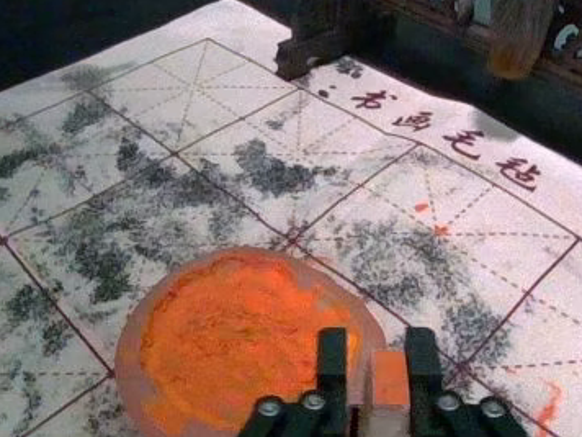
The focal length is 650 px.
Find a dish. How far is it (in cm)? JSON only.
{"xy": [237, 349], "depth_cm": 22.8}
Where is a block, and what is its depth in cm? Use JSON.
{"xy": [386, 434], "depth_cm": 14.9}
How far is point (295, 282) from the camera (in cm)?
24.8
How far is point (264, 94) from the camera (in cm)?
41.5
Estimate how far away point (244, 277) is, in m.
0.252
